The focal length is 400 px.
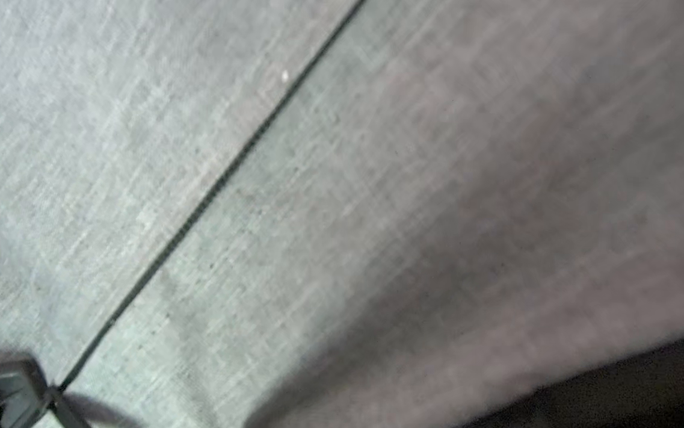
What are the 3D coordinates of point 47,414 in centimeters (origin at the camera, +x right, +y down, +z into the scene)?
(-9.5, 6.0, 11.7)

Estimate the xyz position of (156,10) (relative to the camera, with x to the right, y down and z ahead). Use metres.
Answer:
(-0.037, -0.038, 0.078)

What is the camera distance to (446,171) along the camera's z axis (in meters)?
0.069

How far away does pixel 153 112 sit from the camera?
8.2 centimetres

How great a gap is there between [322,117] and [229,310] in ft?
0.152

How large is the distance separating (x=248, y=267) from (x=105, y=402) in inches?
2.85

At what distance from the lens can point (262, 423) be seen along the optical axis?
0.093m

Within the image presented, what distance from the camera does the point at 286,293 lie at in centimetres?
8.5

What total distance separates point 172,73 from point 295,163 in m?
0.031

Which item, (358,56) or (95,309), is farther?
(95,309)

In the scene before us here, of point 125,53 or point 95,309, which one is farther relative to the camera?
point 95,309

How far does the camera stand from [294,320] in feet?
0.285

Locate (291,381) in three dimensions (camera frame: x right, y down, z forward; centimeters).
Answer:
(-1.2, 3.6, 9.1)

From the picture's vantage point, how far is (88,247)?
97 millimetres

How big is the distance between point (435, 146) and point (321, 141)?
1.9 centimetres

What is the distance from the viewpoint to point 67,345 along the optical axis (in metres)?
0.113

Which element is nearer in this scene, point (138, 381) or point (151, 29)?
point (151, 29)

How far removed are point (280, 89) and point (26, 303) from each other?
112mm

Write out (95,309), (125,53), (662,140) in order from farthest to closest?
(95,309) > (125,53) > (662,140)

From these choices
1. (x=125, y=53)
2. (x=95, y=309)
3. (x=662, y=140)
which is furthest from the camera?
(x=95, y=309)

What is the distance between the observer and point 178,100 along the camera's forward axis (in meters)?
0.079

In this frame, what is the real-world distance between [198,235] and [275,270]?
0.019 m

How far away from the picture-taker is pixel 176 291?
92 mm
